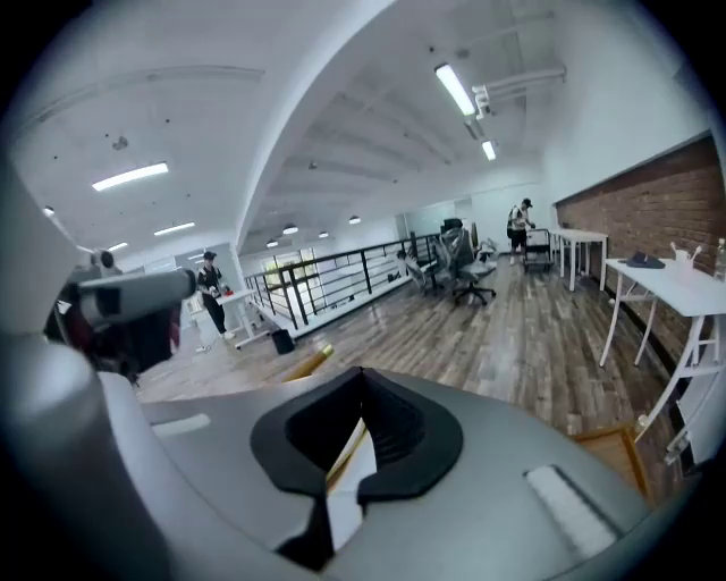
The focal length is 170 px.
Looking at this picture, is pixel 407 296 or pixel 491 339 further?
pixel 407 296

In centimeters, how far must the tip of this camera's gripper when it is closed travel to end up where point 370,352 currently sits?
169.6

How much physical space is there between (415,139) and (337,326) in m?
4.449

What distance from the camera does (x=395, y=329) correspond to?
201.2 centimetres

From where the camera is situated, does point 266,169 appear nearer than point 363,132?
Yes

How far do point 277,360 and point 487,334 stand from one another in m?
2.300

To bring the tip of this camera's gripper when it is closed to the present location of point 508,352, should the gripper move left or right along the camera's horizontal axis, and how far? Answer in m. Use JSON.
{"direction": "right", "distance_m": 1.228}

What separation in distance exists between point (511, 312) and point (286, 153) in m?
3.047

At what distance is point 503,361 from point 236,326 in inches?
167.37

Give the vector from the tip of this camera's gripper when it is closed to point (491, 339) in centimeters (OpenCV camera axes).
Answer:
(122.2, 48.1, 124.5)

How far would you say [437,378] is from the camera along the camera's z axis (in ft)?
3.713

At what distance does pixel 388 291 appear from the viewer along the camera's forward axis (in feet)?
11.673

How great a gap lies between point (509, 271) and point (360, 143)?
437.7cm

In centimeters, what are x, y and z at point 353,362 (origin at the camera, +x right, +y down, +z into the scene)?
(-9.2, 75.8, 154.8)

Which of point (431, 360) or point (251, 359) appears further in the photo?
point (251, 359)

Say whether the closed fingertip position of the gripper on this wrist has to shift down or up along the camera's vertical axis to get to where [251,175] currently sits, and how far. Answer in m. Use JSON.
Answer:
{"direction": "up", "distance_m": 1.718}

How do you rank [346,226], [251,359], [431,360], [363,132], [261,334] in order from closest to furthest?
1. [431,360]
2. [251,359]
3. [261,334]
4. [363,132]
5. [346,226]

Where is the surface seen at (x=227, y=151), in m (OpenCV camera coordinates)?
(-2.593, -2.525, 2.260)

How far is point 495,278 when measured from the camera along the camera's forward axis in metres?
2.868

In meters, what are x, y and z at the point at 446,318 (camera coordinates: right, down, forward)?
(1.034, 0.434, 1.979)

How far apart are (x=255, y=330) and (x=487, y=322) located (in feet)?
11.845

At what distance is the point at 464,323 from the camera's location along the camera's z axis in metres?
1.752

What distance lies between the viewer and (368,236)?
517.7 cm

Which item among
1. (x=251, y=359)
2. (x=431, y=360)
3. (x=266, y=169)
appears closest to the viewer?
(x=431, y=360)

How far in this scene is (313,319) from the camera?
2.615 m

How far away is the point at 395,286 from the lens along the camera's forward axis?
373.0 cm

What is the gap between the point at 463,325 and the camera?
1.733 metres
